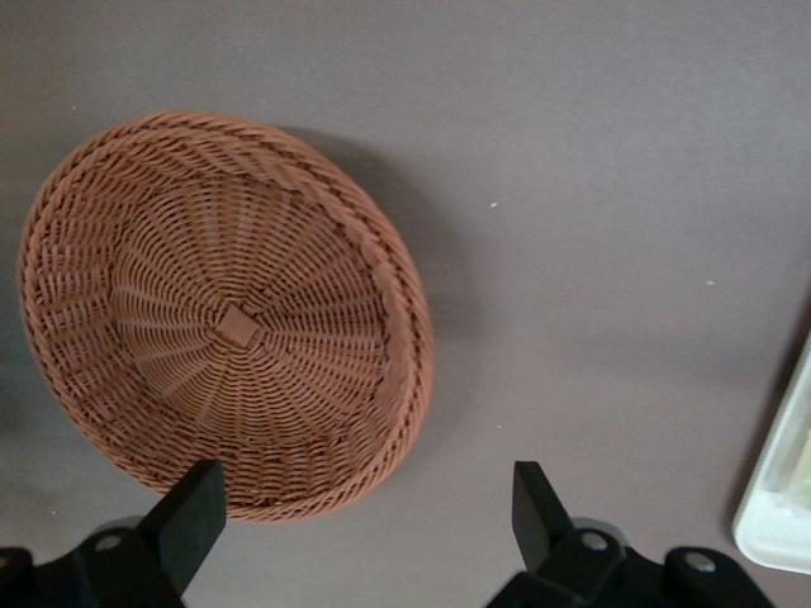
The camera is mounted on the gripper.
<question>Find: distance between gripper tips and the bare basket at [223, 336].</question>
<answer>24.3 centimeters.</answer>
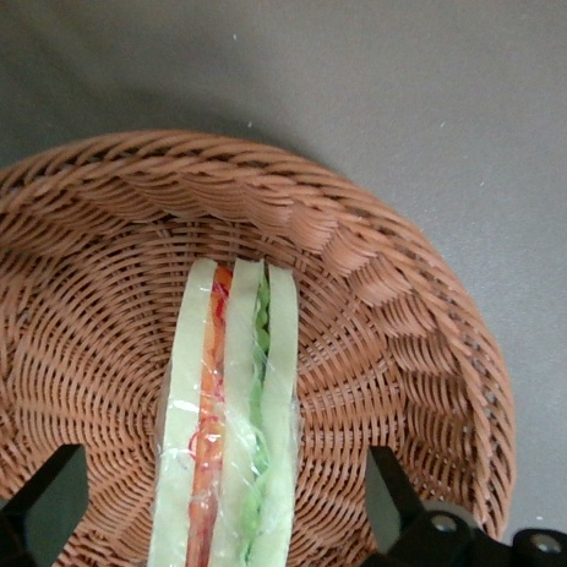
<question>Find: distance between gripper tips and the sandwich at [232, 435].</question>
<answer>0.9 centimeters.</answer>
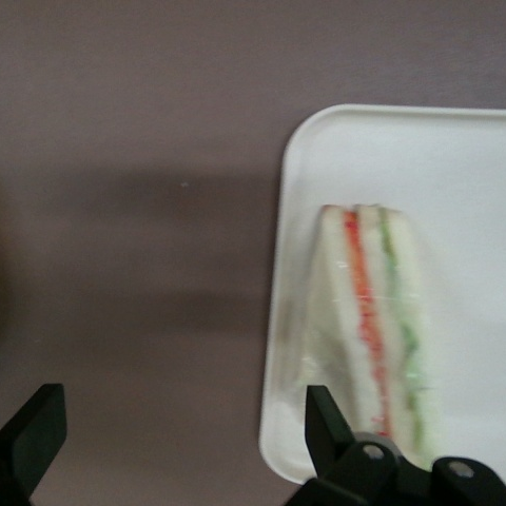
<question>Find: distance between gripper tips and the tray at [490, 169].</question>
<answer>21.1 centimeters.</answer>
